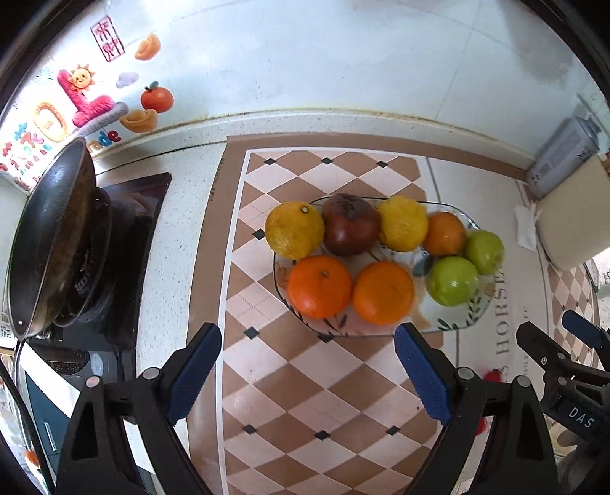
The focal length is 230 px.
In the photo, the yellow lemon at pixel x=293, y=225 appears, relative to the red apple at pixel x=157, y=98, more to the right.
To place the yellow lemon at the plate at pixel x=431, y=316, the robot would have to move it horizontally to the right in the image.
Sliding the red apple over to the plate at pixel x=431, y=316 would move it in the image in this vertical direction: down.
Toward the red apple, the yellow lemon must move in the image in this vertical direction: up.
